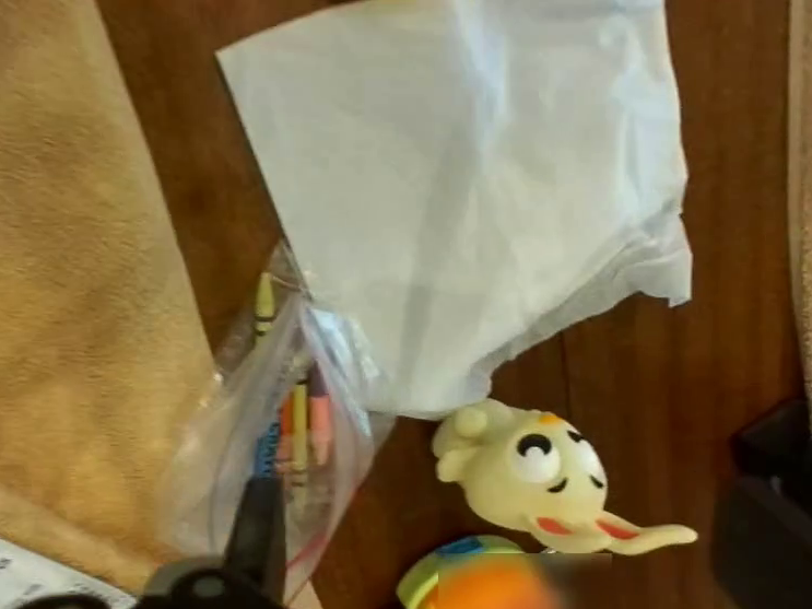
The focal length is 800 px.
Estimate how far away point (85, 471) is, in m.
0.35
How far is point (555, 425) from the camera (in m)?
0.35
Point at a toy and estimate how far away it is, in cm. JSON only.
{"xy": [518, 457], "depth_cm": 33.4}
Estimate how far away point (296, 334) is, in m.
0.30
